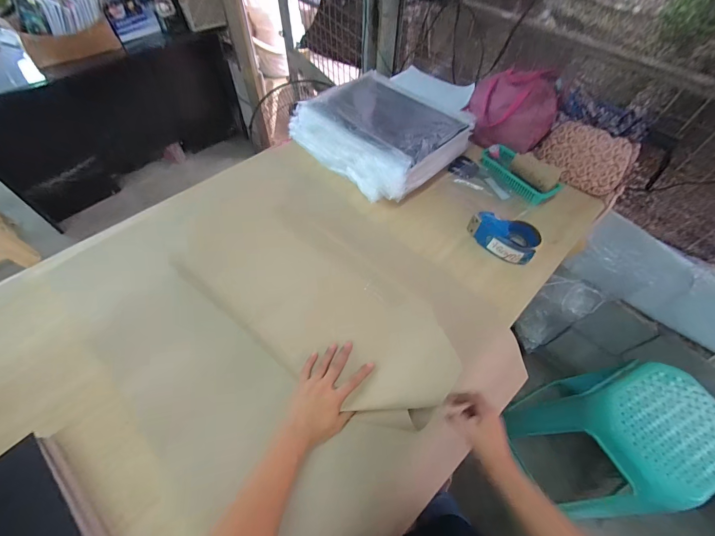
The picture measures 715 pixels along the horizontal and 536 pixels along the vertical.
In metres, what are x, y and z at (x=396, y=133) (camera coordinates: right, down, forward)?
(0.102, -0.359, 0.819)

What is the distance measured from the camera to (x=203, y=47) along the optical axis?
7.008 ft

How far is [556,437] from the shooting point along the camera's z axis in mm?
1476

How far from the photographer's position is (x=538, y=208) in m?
0.851

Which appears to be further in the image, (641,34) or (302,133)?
(641,34)

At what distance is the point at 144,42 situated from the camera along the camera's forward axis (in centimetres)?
193.2

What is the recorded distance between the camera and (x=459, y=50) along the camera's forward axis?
1029 millimetres

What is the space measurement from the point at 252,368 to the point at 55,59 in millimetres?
2174

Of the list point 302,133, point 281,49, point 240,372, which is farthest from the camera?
point 281,49

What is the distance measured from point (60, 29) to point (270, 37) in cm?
121.9

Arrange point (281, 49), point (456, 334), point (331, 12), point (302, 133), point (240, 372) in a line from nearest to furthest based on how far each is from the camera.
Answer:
point (456, 334) < point (240, 372) < point (302, 133) < point (331, 12) < point (281, 49)

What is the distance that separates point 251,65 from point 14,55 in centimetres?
127.0

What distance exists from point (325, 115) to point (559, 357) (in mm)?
1530

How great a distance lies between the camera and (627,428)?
2.666 feet

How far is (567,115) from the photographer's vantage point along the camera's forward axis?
852mm

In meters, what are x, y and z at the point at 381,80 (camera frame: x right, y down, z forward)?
(0.079, -0.615, 1.010)

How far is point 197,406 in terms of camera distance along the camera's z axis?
651mm

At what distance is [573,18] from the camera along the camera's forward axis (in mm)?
1252

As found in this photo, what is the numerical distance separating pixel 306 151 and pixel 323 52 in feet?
3.383

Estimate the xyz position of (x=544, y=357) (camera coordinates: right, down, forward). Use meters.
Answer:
(0.948, 0.455, 1.562)

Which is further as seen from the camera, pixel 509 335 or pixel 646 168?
pixel 646 168

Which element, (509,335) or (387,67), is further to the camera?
(387,67)

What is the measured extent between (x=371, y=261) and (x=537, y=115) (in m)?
0.650
